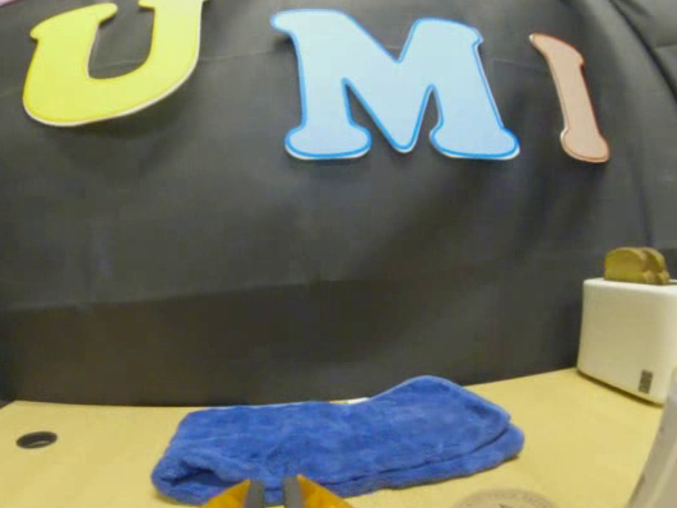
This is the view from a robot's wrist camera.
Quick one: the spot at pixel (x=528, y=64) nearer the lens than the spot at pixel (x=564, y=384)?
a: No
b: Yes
a
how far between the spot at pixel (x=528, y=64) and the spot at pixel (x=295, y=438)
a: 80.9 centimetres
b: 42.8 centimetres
a
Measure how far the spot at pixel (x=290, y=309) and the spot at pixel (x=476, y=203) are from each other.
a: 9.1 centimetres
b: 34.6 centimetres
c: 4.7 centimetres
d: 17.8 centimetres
b
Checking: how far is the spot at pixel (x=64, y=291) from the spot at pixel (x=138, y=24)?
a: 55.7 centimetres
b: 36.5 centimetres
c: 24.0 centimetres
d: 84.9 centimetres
a
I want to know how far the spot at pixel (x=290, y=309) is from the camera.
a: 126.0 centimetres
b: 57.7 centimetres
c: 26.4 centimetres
b
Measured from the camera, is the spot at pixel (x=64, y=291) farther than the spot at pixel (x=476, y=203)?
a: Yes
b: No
b
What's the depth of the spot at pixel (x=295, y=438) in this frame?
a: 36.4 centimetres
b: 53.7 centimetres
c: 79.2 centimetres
a
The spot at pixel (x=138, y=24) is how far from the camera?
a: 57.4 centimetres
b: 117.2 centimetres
a
